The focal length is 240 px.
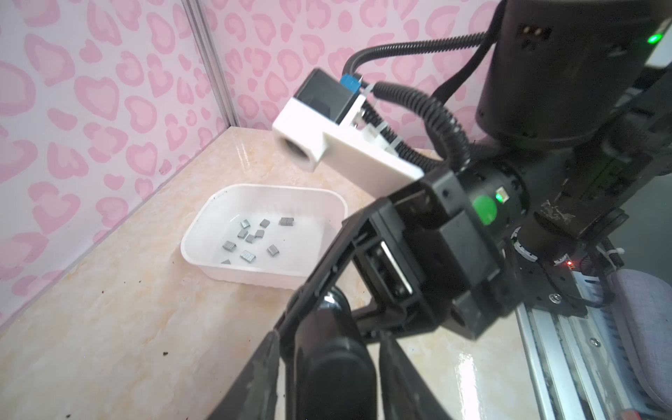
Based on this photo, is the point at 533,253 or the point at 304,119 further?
the point at 533,253

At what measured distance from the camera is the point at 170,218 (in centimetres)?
47.9

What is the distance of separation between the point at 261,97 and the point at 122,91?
1.082ft

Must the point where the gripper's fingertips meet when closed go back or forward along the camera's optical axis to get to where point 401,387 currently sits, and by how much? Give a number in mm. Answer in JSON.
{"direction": "back", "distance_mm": 28}

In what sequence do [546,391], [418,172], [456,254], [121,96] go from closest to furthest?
[456,254], [418,172], [546,391], [121,96]

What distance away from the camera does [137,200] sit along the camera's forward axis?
53.6 centimetres

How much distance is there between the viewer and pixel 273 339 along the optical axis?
0.287ft

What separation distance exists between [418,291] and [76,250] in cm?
61.2

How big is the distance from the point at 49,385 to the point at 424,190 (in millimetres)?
484

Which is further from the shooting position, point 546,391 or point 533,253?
point 533,253

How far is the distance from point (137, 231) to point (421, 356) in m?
0.53

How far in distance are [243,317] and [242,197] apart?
7.93 inches

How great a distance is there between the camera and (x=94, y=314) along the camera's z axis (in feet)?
1.15

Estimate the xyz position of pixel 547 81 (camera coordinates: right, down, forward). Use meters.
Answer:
(0.095, -0.052, 0.101)

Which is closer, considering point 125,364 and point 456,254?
point 456,254

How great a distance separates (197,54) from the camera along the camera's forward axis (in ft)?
2.06

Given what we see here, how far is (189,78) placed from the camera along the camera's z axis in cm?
61.5

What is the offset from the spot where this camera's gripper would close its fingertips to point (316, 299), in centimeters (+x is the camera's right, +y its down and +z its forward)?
(-0.4, -0.9, 2.4)

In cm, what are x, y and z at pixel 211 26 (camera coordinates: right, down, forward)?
(-29.9, -44.7, 61.2)

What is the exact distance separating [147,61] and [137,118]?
0.391ft

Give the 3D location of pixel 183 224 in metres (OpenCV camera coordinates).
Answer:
(-0.283, 0.028, 0.465)

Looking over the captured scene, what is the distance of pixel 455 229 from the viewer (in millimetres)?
100

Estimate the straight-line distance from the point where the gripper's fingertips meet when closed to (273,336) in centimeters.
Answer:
2.1

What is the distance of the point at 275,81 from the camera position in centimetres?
66.5

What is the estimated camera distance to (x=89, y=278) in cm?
39.5

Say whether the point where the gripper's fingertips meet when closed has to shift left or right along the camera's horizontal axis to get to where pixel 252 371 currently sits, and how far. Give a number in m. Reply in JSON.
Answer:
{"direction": "left", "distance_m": 0.022}

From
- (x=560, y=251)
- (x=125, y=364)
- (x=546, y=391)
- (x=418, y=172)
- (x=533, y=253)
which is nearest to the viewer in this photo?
(x=418, y=172)
